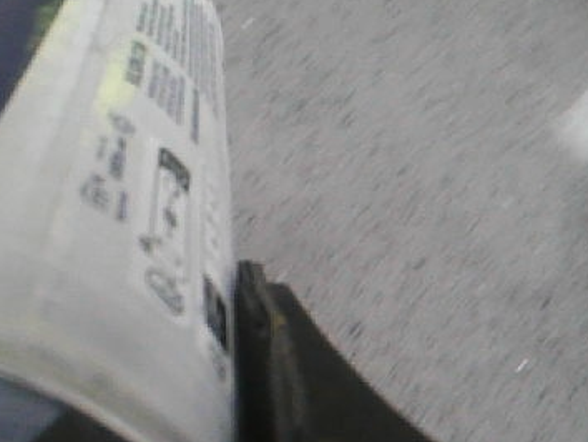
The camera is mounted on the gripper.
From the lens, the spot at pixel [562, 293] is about 377 millimetres away.
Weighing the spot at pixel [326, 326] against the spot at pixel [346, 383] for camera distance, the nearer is the spot at pixel [346, 383].
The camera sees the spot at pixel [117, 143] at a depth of 107 millimetres.
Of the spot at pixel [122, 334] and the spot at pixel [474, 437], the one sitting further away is the spot at pixel [474, 437].
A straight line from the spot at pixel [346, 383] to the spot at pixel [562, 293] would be 310 millimetres long.
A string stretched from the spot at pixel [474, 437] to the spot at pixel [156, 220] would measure 272 millimetres.
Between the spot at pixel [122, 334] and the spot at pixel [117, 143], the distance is 31 millimetres.
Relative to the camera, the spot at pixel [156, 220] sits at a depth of 104 millimetres.
